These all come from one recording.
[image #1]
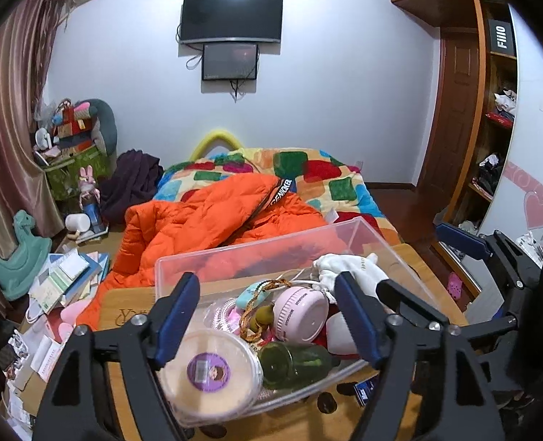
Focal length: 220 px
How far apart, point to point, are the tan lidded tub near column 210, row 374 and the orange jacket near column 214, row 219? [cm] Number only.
27
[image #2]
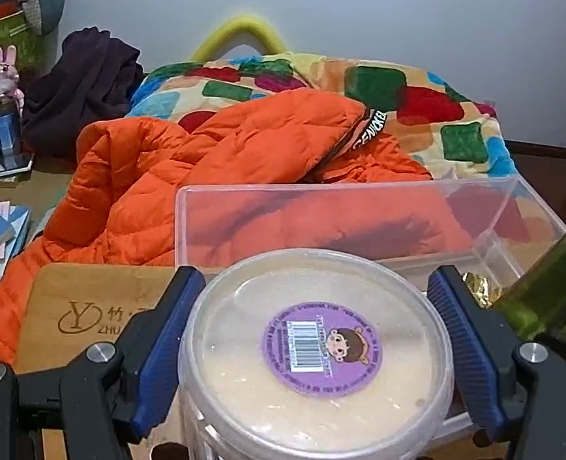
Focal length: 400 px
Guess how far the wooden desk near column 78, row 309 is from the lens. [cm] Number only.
24
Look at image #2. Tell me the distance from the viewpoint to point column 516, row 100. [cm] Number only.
187
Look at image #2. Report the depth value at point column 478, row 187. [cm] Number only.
26
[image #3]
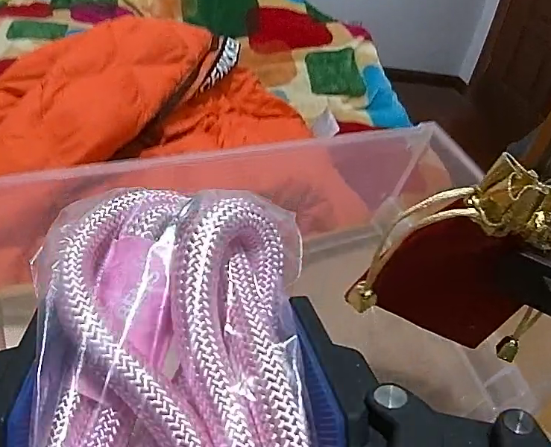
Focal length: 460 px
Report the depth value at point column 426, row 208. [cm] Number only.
15
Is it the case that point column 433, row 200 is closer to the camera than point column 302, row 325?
no
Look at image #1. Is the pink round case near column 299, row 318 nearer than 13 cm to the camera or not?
no
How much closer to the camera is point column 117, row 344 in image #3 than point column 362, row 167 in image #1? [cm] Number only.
196
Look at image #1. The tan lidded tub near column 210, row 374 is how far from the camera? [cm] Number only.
11
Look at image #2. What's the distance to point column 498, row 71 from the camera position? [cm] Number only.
176
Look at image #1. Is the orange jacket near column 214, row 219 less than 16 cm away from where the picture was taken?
no
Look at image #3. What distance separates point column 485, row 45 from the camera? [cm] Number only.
222
